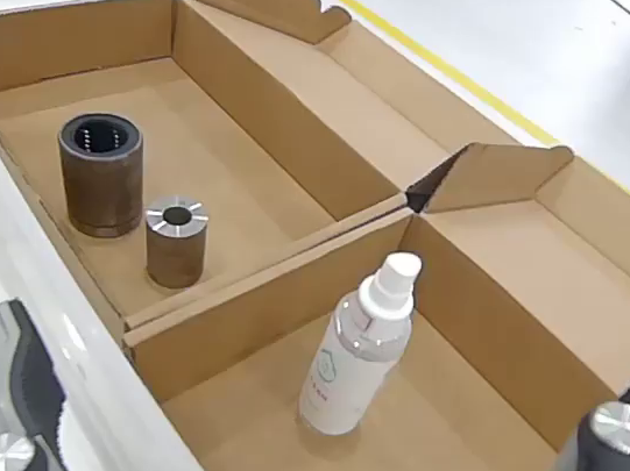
How far into the scene is the small metal cylinder, counting from the camera? Answer: 34.7 cm.
Does the black bushing or the upright spray bottle sit farther from the camera? Answer: The black bushing.
Determine the length of the black bushing. Answer: 8.4 cm.
